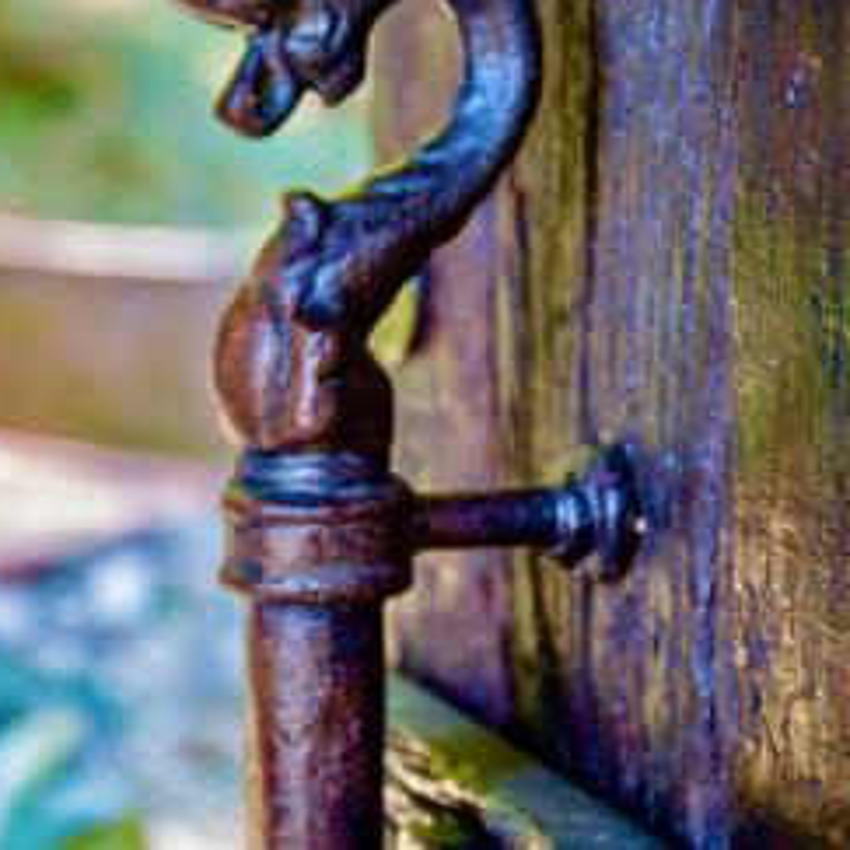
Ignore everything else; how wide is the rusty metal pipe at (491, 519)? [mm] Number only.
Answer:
8
